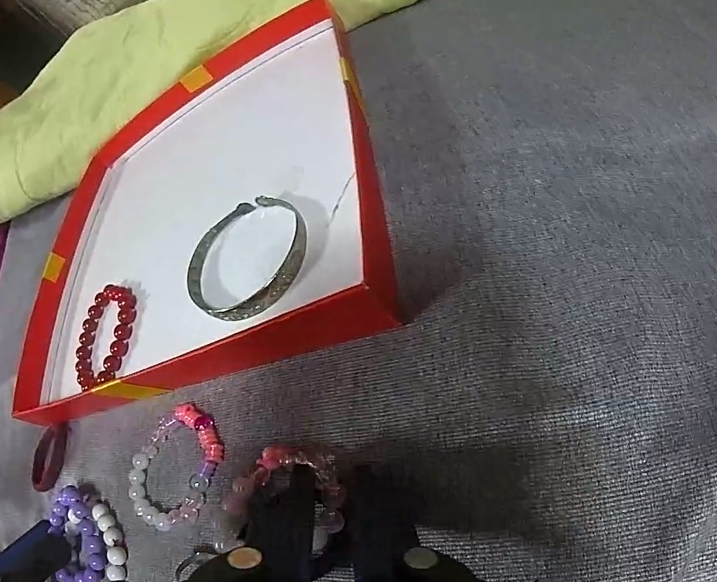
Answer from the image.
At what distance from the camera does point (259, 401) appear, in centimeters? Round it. Around 15 cm.
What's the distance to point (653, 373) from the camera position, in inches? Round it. Around 4 in.
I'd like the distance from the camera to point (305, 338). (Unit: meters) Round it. Around 0.14 m.
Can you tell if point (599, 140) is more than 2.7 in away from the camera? Yes.
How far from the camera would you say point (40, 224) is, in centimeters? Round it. Around 42 cm.
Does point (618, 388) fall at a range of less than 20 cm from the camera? Yes.
